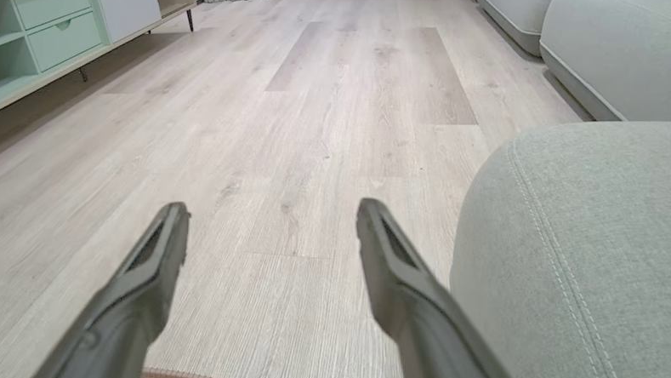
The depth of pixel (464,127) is 50.2 in.
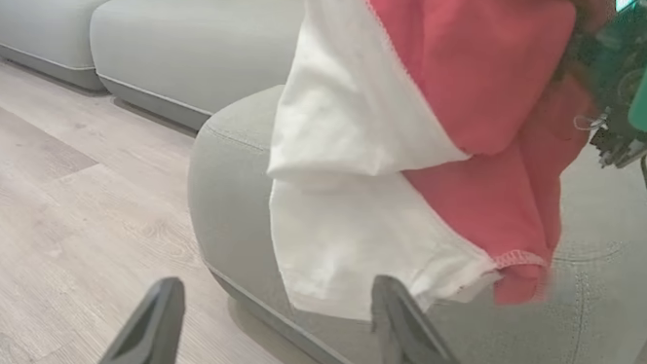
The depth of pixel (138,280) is 33.9 in.
